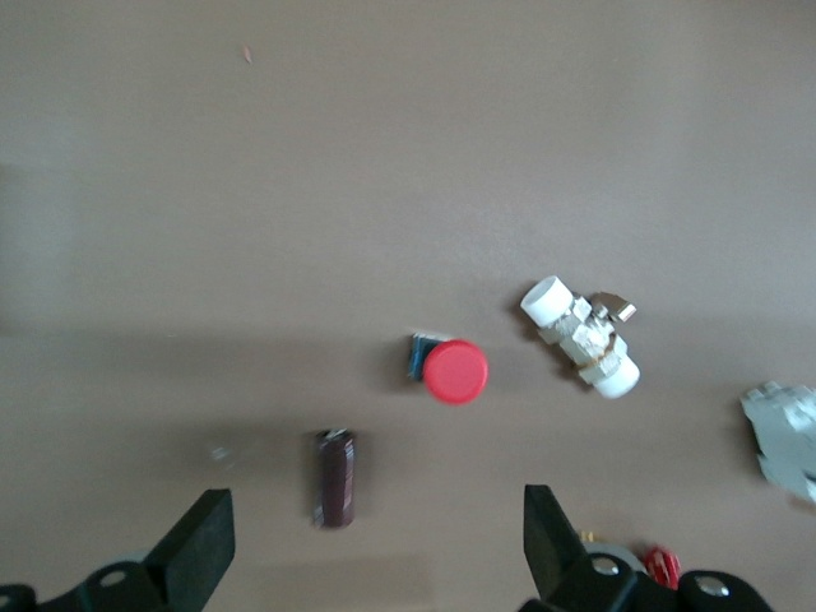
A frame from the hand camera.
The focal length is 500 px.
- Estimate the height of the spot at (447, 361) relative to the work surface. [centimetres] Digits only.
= 7.5
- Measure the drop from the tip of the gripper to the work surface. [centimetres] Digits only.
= 19.2
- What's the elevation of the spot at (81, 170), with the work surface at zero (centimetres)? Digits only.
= 0.0
